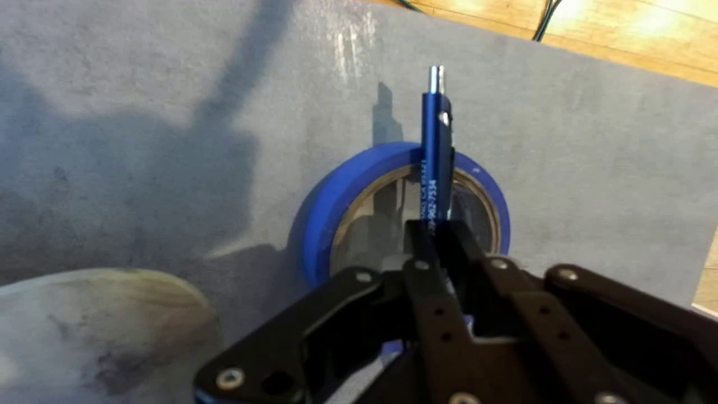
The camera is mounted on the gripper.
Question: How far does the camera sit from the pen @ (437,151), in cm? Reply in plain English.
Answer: The estimated depth of the pen @ (437,151) from the camera is 15.8cm.

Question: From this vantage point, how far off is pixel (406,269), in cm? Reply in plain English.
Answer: The camera is separated from pixel (406,269) by 12.7cm.

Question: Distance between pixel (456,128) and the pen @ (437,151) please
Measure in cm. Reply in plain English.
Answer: The segment joining pixel (456,128) and the pen @ (437,151) has a length of 5.2cm.

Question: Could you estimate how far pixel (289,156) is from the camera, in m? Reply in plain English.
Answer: Measured from the camera, pixel (289,156) is 0.183m away.

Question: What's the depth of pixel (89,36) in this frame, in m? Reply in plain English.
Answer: The range from the camera to pixel (89,36) is 0.152m.

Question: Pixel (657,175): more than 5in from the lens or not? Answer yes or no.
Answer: yes

